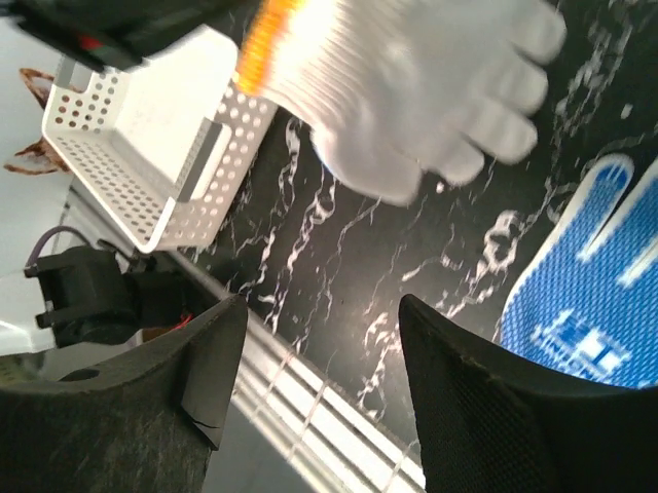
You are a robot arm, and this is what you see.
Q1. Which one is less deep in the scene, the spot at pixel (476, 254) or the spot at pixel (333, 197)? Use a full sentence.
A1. In the depth comparison of the spot at pixel (476, 254) and the spot at pixel (333, 197), the closer one is the spot at pixel (476, 254).

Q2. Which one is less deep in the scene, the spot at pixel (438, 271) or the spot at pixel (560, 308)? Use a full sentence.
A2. In the depth comparison of the spot at pixel (438, 271) and the spot at pixel (560, 308), the closer one is the spot at pixel (560, 308).

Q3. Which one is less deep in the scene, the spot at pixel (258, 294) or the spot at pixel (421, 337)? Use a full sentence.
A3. In the depth comparison of the spot at pixel (258, 294) and the spot at pixel (421, 337), the closer one is the spot at pixel (421, 337).

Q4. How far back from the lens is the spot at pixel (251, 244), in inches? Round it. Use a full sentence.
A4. The camera sees the spot at pixel (251, 244) at a depth of 17 inches.

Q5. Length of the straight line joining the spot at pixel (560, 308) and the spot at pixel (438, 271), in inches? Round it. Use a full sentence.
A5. The distance separating the spot at pixel (560, 308) and the spot at pixel (438, 271) is roughly 3 inches.

